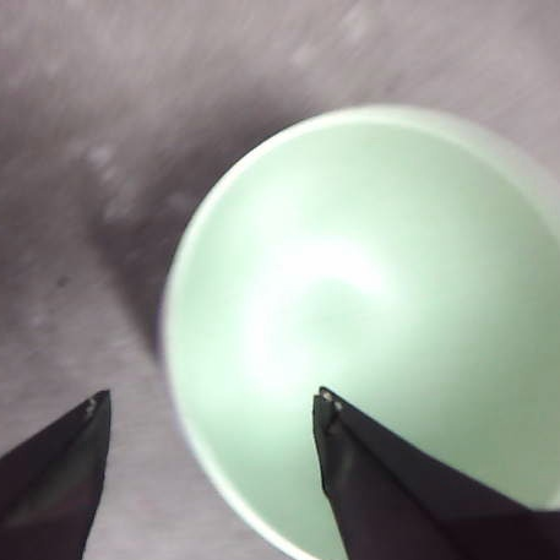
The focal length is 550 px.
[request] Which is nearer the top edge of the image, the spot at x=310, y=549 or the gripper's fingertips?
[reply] The gripper's fingertips are nearer the top of the image than the spot at x=310, y=549.
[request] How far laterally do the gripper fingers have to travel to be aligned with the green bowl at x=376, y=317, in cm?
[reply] About 8.1 cm to the right.
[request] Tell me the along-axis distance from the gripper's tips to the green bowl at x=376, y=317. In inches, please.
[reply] 5.6 in along the approach axis.
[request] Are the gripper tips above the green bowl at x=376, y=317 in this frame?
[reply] No.
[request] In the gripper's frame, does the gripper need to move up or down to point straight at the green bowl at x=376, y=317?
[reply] Move down.
